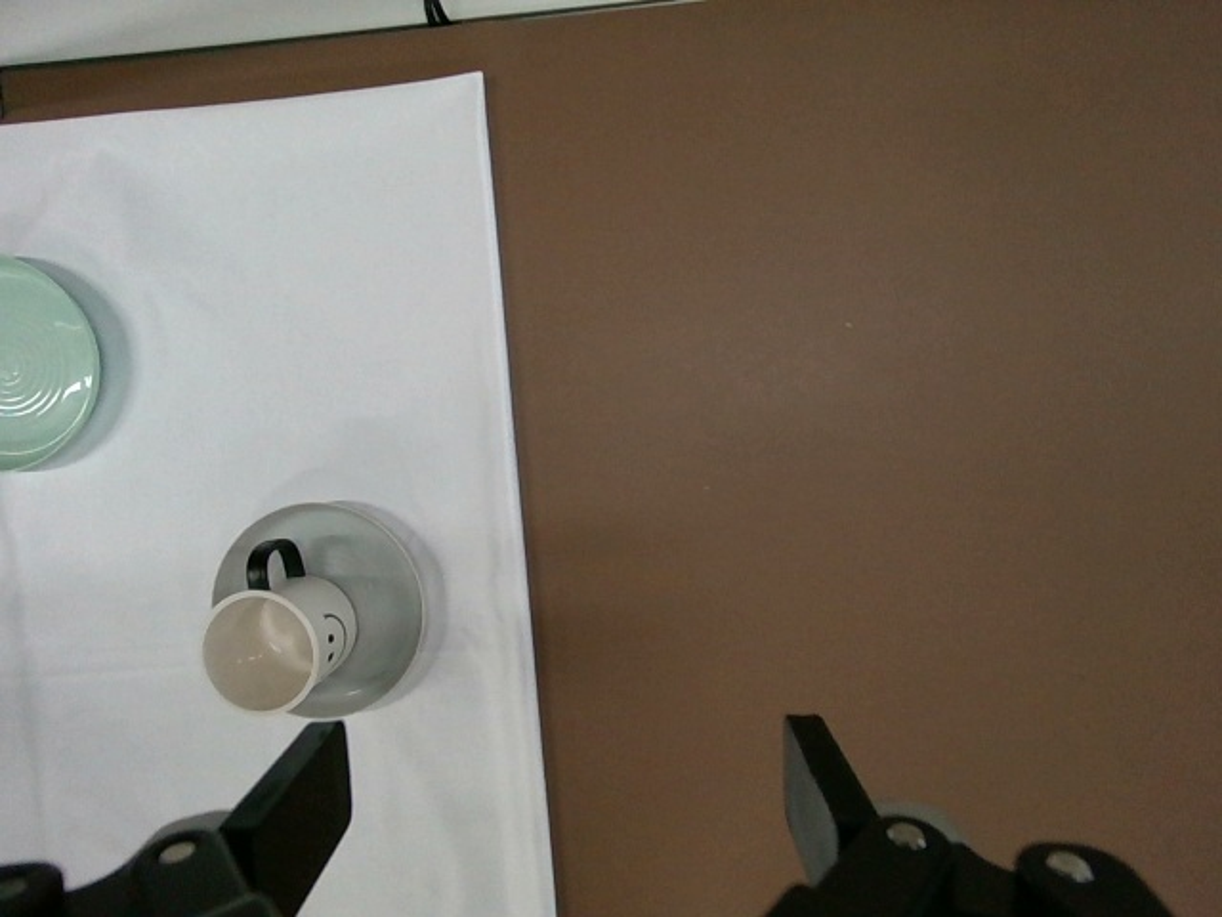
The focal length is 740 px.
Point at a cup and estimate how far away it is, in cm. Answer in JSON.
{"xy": [273, 640], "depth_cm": 60.8}
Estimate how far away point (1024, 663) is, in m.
0.601
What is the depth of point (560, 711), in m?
0.630
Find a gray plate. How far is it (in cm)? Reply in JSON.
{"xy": [350, 549], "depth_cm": 63.0}
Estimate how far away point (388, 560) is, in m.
0.628
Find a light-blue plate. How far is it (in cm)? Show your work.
Pixel: (48, 344)
Edges: (50, 279), (50, 455)
Apparent span = 455 - 279 = 176 px
Actual span ~ 15.0 cm
Depth = focal length * actual span / apparent span = 740 * 15.0 / 176 = 63.1 cm
